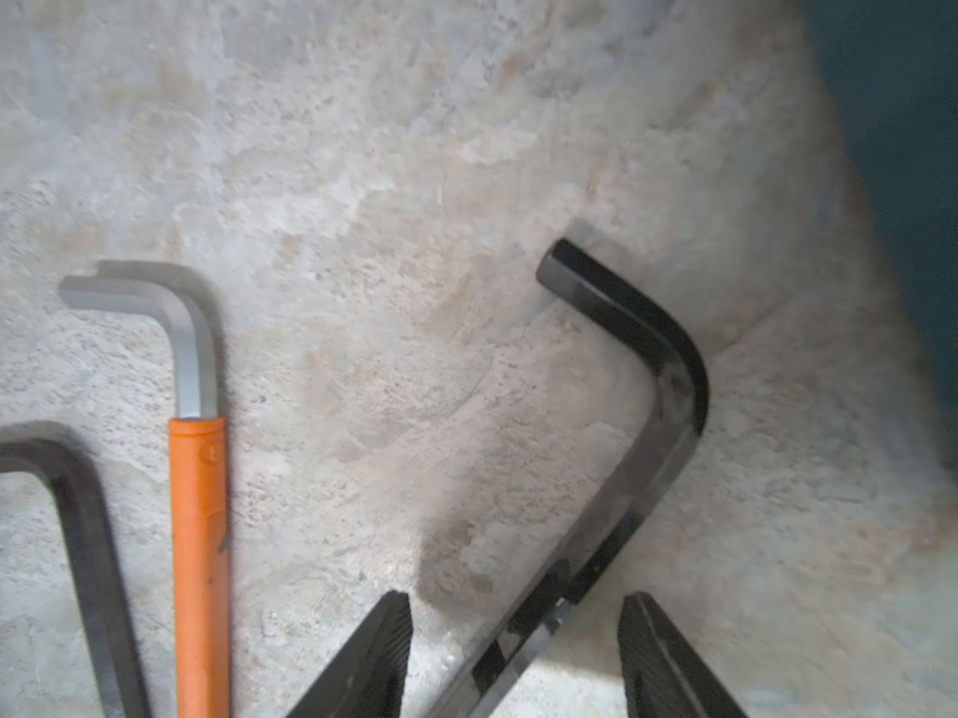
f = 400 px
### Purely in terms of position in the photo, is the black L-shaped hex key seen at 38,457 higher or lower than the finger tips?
higher

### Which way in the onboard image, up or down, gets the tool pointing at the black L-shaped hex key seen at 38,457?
up

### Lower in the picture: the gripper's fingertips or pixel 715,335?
the gripper's fingertips

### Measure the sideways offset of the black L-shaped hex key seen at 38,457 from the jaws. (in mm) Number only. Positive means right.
-135

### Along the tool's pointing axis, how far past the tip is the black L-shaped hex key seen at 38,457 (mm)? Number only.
28

